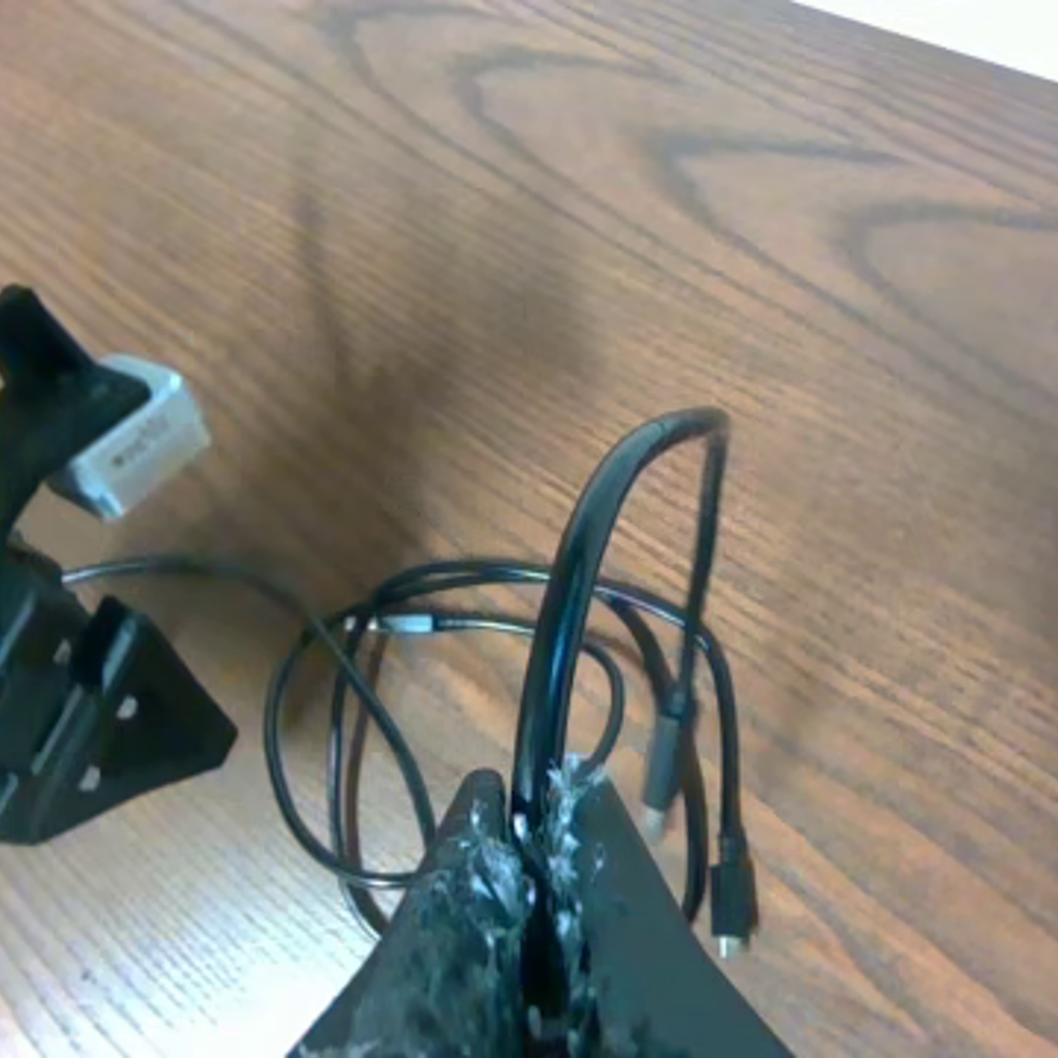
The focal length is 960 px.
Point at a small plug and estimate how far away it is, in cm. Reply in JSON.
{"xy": [736, 883], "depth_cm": 29.6}
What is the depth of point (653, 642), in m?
0.332
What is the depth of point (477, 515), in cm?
36.5
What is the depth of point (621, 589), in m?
0.340
